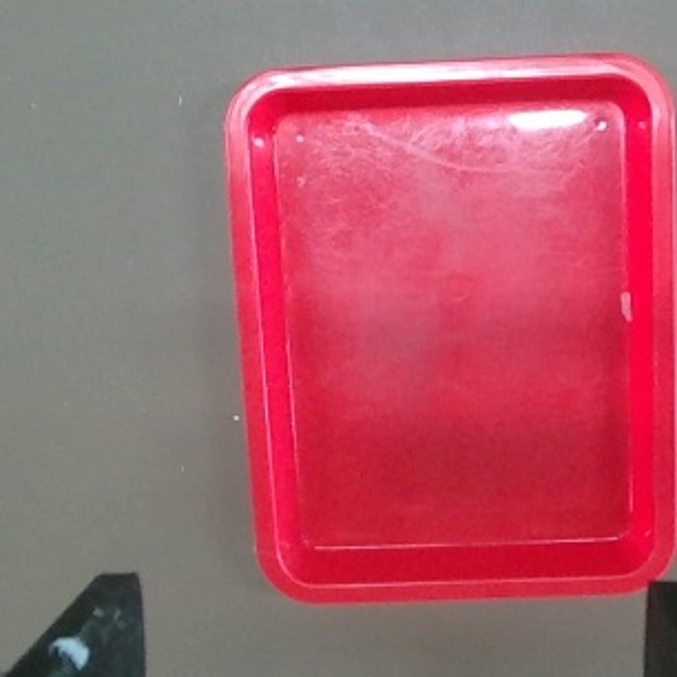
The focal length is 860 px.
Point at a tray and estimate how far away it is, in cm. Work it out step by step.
Position in the image: (456, 226)
Endpoints: (447, 64), (470, 596)
Apparent size = sqrt((470 - 447)^2 + (596 - 64)^2) = 532 px
True size: about 33.2 cm
Depth = focal length * true size / apparent size = 860 * 33.2 / 532 = 53.7 cm
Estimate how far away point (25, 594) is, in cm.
57.8
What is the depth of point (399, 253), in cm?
54.1
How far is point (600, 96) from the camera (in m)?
0.52
